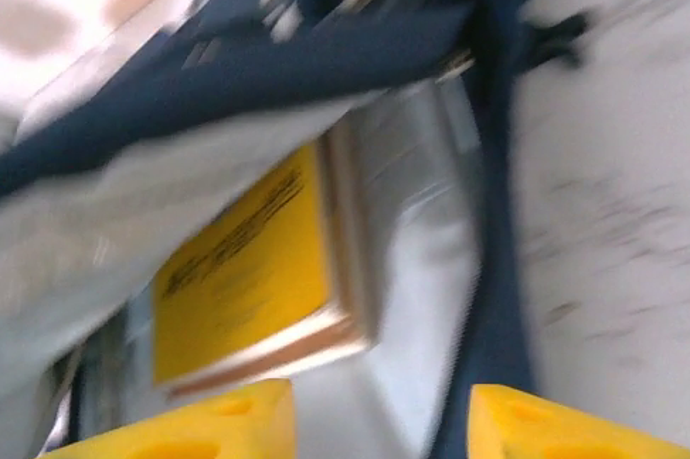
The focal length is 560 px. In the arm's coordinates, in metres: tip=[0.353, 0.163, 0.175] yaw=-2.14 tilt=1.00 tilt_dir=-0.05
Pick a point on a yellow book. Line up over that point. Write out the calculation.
Yellow book: at (245, 262)
Where the gripper would land: (643, 419)
Offset right in the picture ≈ -0.179 m
Offset up in the picture ≈ 0.079 m
Picture right, in the arm's axes = (cos(yaw), sin(yaw)) = (cos(-2.14), sin(-2.14)) = (-0.539, -0.842)
Picture up, in the arm's axes = (-sin(yaw), cos(yaw)) = (0.842, -0.539)
Move = offset right * picture right + offset up * picture up = -0.179 * (-0.539, -0.842) + 0.079 * (0.842, -0.539) = (0.163, 0.108) m
Target = tip + move = (0.353, 0.163) + (0.163, 0.108) = (0.516, 0.271) m
Length of the move = sqrt(0.163^2 + 0.108^2) = 0.196 m
Lined up before the move (within 0.02 m)? 0.196 >= 0.02, so no
